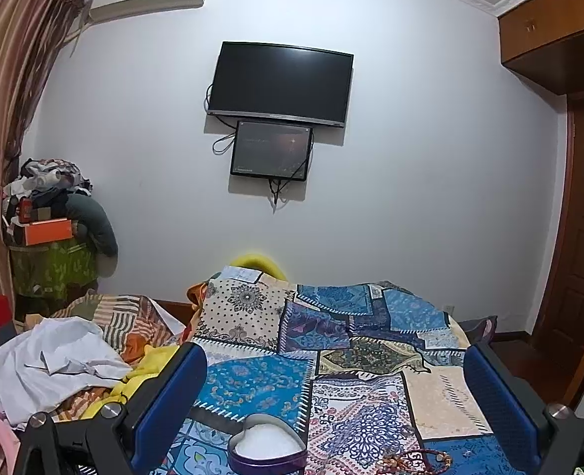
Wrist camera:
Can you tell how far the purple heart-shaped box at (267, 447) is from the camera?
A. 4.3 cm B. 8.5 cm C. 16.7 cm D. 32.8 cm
D
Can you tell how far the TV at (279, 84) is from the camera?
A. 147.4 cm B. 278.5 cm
A
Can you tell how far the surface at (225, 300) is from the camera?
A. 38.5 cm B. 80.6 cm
B
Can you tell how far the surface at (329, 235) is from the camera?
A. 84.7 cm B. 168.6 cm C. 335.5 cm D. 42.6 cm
B
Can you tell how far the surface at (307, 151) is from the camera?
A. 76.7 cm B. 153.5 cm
B
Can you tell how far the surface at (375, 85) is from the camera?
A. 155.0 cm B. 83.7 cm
A
